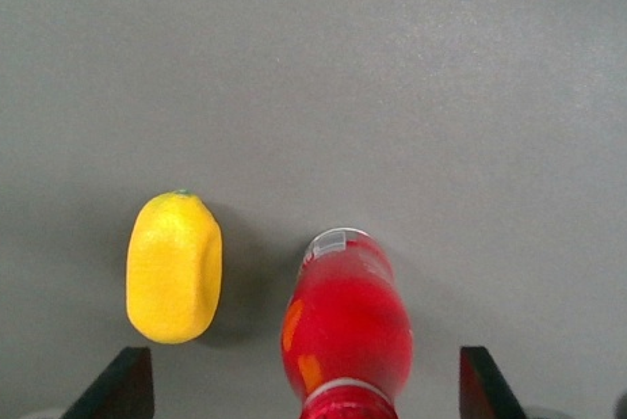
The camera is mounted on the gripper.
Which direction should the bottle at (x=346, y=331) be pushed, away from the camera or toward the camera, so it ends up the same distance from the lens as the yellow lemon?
away from the camera

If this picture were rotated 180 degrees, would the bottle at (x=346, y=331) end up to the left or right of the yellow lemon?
left

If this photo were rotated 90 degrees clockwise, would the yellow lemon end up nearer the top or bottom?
top

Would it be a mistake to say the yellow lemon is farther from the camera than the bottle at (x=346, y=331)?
no

